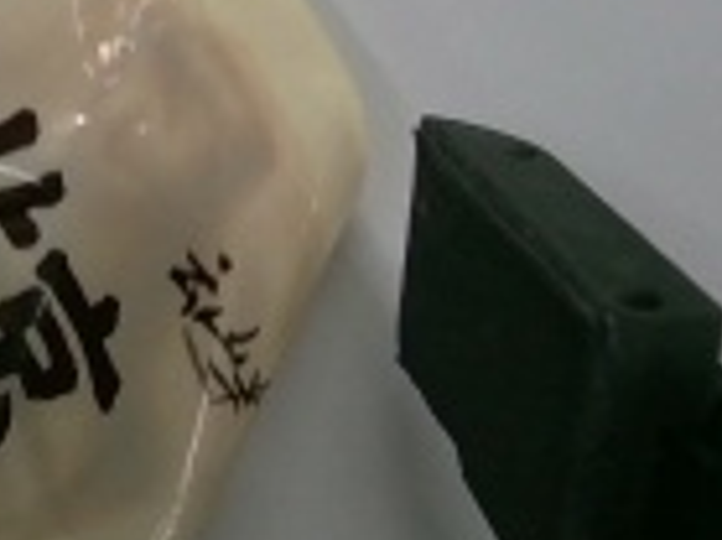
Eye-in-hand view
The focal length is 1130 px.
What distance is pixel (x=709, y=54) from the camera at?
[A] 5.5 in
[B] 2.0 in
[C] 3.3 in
[A]
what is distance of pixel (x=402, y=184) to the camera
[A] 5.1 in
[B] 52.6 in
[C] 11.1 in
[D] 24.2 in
[A]
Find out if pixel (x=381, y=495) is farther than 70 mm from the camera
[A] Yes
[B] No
[A]
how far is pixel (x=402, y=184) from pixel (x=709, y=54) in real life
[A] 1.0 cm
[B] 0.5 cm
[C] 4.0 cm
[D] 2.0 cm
[C]
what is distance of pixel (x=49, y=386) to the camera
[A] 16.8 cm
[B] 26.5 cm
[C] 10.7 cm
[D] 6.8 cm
[C]
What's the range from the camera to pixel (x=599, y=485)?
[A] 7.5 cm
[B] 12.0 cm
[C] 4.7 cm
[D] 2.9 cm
[A]
